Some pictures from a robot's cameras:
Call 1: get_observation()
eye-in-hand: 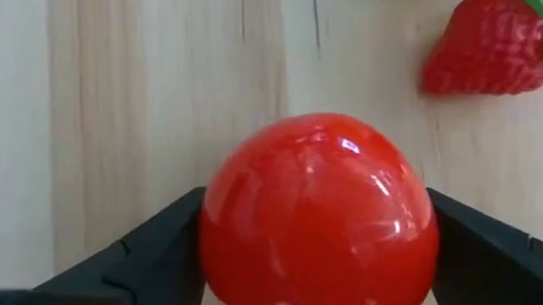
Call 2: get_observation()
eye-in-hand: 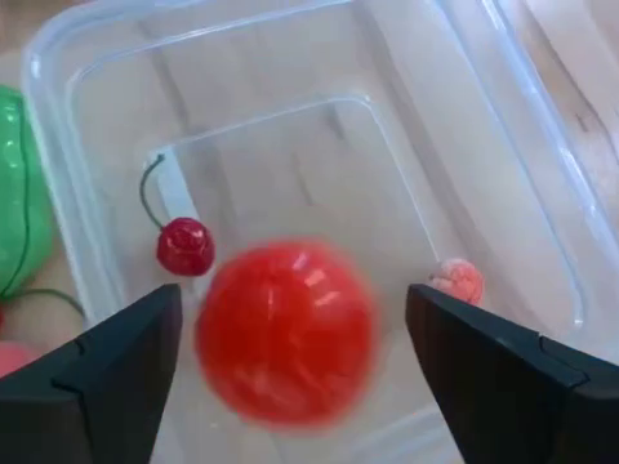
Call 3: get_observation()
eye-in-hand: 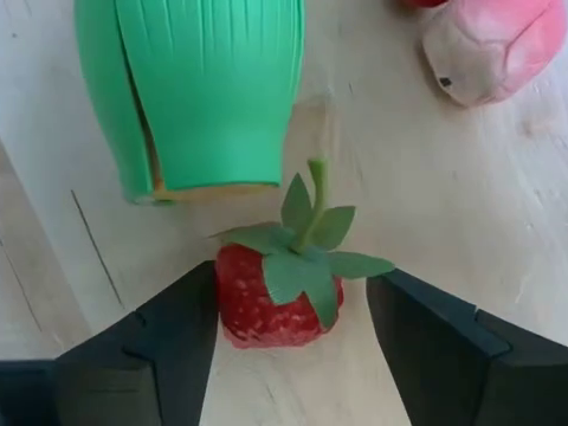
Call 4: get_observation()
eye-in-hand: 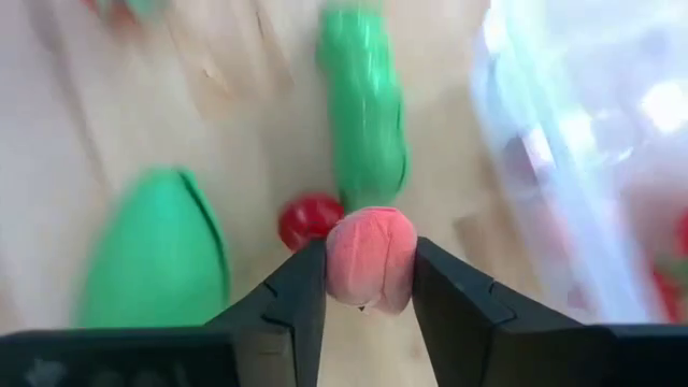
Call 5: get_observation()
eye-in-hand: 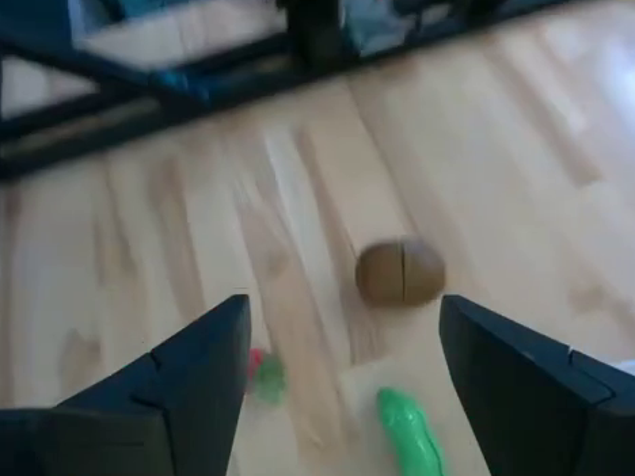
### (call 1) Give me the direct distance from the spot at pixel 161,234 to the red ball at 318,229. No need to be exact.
3 cm

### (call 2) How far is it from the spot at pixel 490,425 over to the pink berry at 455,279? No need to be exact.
13 cm

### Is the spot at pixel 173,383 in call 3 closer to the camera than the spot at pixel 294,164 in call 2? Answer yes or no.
Yes

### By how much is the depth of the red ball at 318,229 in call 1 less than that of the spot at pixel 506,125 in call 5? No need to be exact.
33 cm

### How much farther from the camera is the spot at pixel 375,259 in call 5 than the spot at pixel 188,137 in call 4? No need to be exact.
17 cm

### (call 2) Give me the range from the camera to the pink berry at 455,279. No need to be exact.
21 cm

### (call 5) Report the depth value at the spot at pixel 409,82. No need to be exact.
44 cm

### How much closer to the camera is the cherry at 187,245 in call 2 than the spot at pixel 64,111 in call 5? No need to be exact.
28 cm

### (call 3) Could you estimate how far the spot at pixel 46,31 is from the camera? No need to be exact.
10 cm

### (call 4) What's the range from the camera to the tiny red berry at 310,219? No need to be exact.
13 cm

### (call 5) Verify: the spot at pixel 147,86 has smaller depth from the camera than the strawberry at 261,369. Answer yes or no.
No

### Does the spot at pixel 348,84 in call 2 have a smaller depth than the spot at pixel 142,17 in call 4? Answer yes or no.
No

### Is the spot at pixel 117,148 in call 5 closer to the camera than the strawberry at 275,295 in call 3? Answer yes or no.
No

